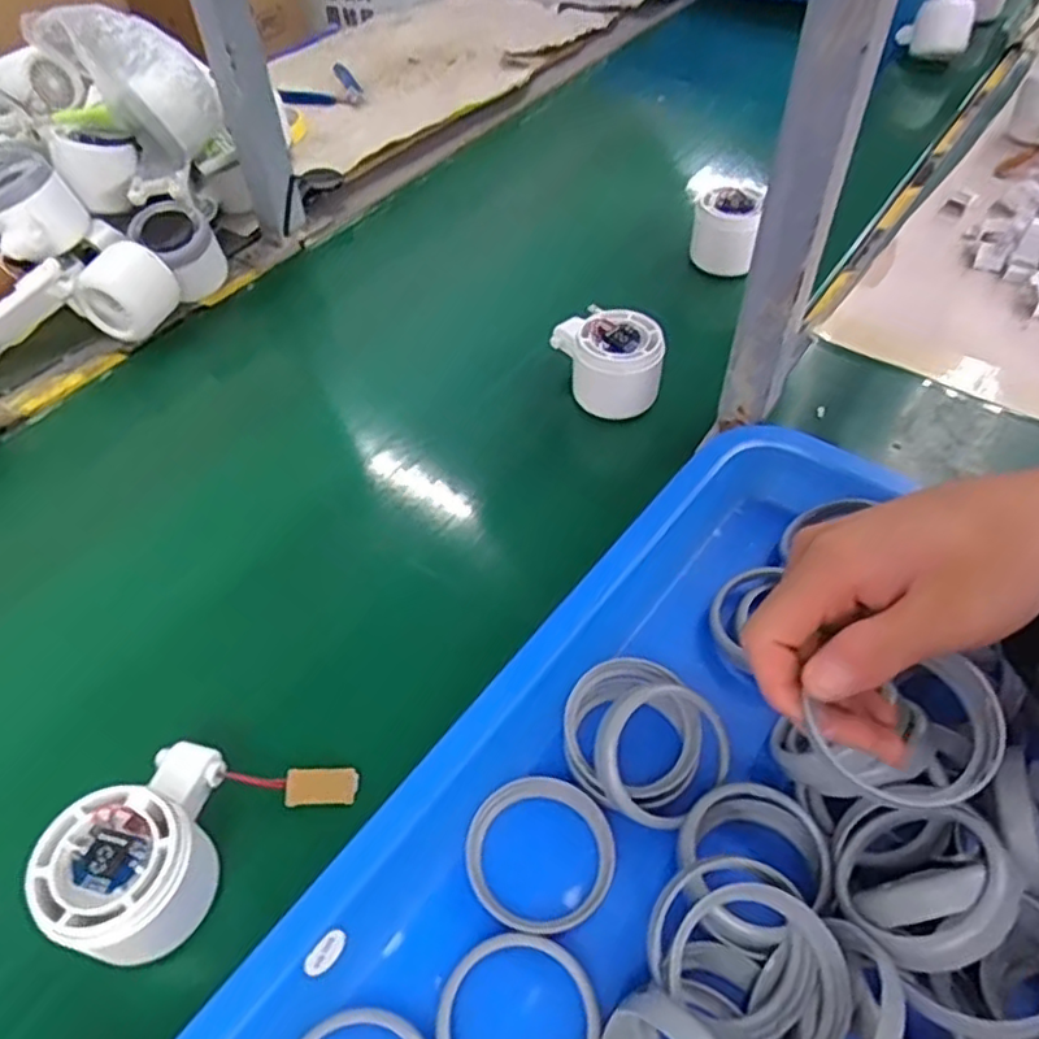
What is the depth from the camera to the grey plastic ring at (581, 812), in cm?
31.2
